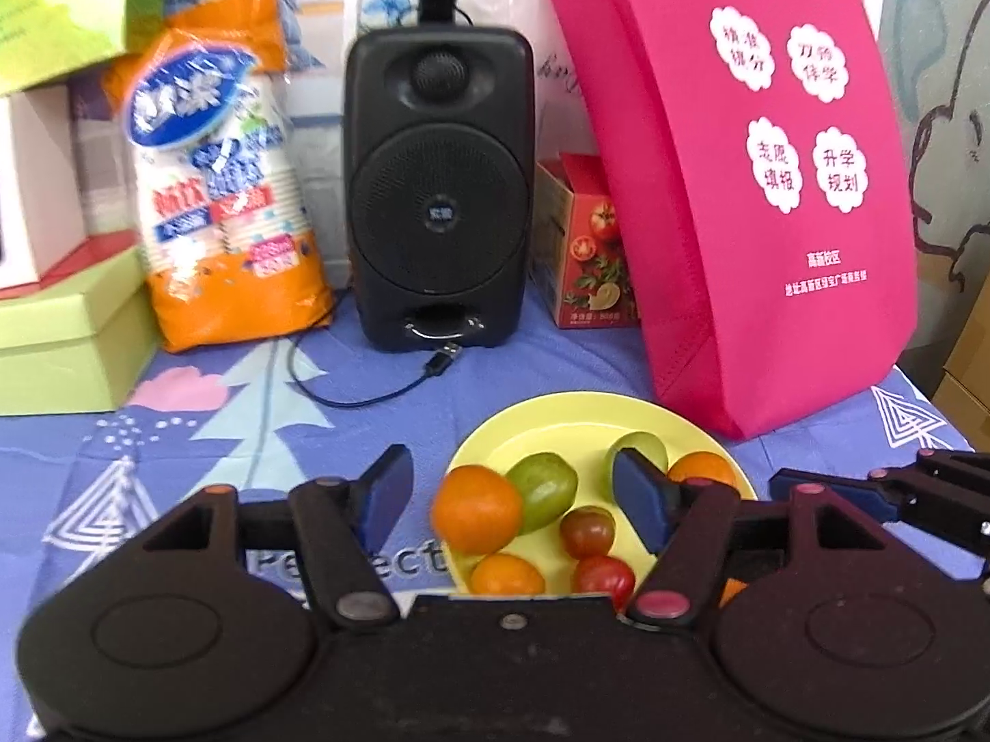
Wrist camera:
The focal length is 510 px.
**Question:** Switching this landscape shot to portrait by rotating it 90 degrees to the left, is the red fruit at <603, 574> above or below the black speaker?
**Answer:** above

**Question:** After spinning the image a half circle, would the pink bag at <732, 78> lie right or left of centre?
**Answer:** left

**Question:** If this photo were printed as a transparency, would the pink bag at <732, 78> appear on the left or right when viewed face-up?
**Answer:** right

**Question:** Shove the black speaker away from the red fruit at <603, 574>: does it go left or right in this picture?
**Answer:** left

